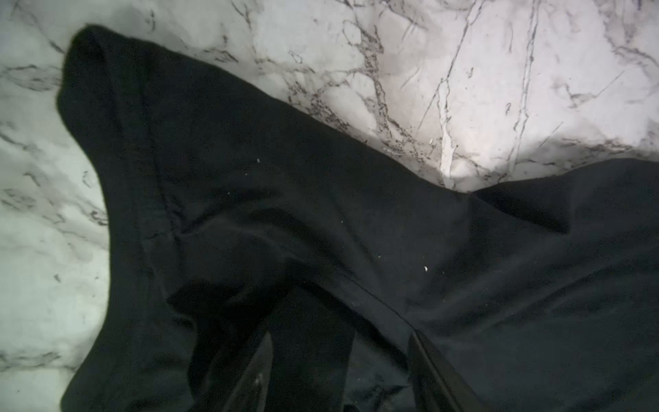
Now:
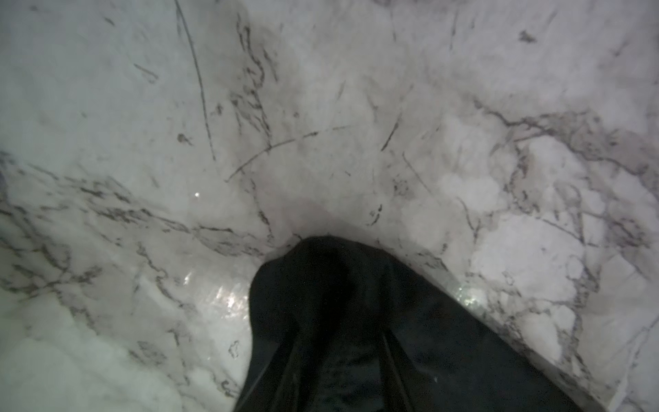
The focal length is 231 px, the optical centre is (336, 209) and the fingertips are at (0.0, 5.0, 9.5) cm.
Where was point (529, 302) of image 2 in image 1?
[325, 76]
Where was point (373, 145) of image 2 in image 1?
out of view
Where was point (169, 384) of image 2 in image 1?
[48, 224]
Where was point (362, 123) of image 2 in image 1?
out of view
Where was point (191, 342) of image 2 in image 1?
[49, 181]
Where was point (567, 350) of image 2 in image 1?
[379, 117]
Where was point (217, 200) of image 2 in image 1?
[9, 39]
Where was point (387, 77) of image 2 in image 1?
out of view
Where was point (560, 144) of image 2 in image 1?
out of view
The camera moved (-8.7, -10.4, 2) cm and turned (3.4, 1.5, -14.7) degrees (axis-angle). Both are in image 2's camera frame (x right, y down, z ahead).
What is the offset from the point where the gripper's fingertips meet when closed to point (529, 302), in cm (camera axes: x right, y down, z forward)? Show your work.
Match in image 1: (325, 76)
Lens distortion: small
Without the rotation = (325, 76) rotated by (-3.4, -1.5, 14.7) degrees = (351, 94)
Disparity in y = 94 - 302 = -208 px
Pixels from centre = 94 - 209 = -115 px
Depth = (focal length * move down - pixels from centre * move ahead) / disparity = (231 * (-10.4) - (-115) * 2) / (-208) = (-2402.4 - (-230)) / (-208) = -2172.4 / (-208) = 10.4 cm
Right of the camera ~ 8.7 cm
Down from the camera ~ 3.9 cm
Offset = (right, down, depth) - fingertips = (8.7, 3.9, 10.4) - (0.0, 5.0, 9.5) = (8.7, -1.1, 0.9) cm
Between the fingers? no
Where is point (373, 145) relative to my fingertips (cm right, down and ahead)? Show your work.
Match in image 1: out of view, so can't triangulate
Depth ~ 9.2 cm
Right of the camera ~ 1.5 cm
Down from the camera ~ -2.4 cm
Offset = (right, down, depth) - fingertips = (1.5, -2.4, 9.2) - (0.0, 5.0, 9.5) = (1.5, -7.4, -0.3) cm
Between the fingers? no
